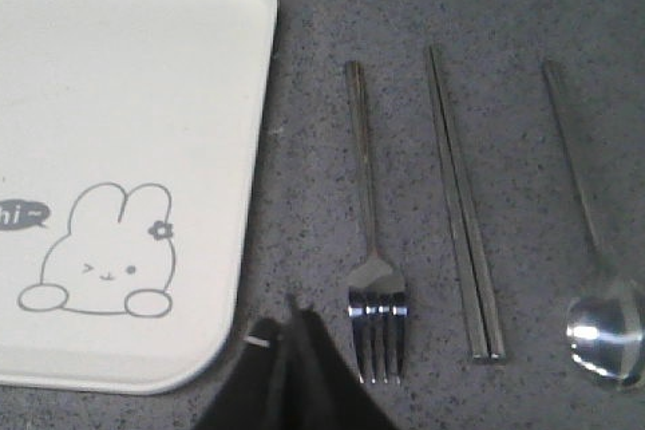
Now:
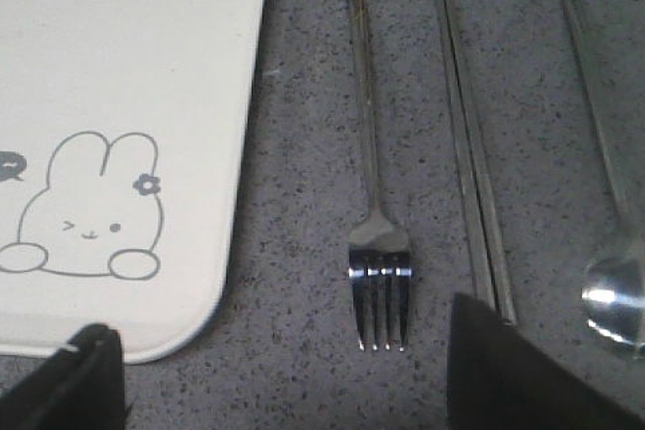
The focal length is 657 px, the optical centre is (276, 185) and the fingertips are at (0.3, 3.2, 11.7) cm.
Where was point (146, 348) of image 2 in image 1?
[159, 380]
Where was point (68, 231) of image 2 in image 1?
[88, 273]
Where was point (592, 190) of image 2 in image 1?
[573, 235]
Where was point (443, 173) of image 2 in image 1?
[435, 219]
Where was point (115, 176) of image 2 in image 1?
[132, 223]
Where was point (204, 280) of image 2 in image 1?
[213, 318]
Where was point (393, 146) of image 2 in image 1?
[388, 195]
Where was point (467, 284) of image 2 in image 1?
[459, 321]
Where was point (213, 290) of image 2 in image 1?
[221, 327]
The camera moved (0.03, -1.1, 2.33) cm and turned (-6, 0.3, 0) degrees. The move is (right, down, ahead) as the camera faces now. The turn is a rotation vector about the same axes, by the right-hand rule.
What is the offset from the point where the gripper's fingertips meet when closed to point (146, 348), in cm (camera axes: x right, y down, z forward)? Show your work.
Match in image 1: (159, 380)
Lens distortion: small
Corrected for the turn = (159, 380) rotated by (6, -0.3, 0) degrees = (158, 307)
Disparity in y = 307 - 348 = -41 px
Pixels from centre = 307 - 185 = 122 px
Depth = (focal length * move down - pixels from centre * move ahead) / disparity = (657 * (-1.1) - 122 * 2.33) / (-41) = (-722.7 - 284.26) / (-41) = -1006.96 / (-41) = 24.6 cm
Right of the camera = (x - centre x) * depth / focal length = (146 - 276) * 24.6 / 657 = -4.9 cm
Down from the camera = (y - centre y) * depth / focal length = (348 - 185) * 24.6 / 657 = 6.1 cm
From the fingertips = (right, down, depth) - fingertips = (-4.9, 6.1, 24.6) - (0.3, 3.2, 11.7) = (-5.2, 2.9, 12.9) cm
Is that point where the fingertips would close? no
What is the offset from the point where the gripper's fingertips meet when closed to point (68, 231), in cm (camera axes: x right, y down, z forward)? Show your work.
Match in image 1: (88, 273)
Lens distortion: small
Corrected for the turn = (88, 273) rotated by (6, -0.3, 0) degrees = (86, 204)
Disparity in y = 204 - 231 = -27 px
Pixels from centre = 204 - 185 = 19 px
Depth = (focal length * move down - pixels from centre * move ahead) / disparity = (657 * (-1.1) - 19 * 2.33) / (-27) = (-722.7 - 44.27) / (-27) = -766.97 / (-27) = 28.4 cm
Right of the camera = (x - centre x) * depth / focal length = (68 - 276) * 28.4 / 657 = -9.0 cm
Down from the camera = (y - centre y) * depth / focal length = (231 - 185) * 28.4 / 657 = 2.0 cm
From the fingertips = (right, down, depth) - fingertips = (-9.0, 2.0, 28.4) - (0.3, 3.2, 11.7) = (-9.3, -1.2, 16.7) cm
Is that point where the fingertips would close? no
